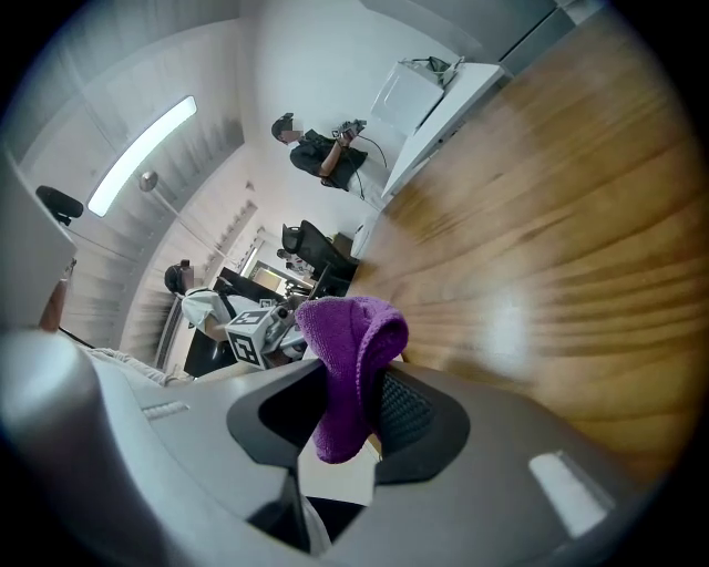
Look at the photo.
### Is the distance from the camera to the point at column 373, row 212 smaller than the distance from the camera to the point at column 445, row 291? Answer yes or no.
No.

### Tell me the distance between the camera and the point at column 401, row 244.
1.2 feet.

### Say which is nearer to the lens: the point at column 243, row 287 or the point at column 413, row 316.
The point at column 413, row 316.

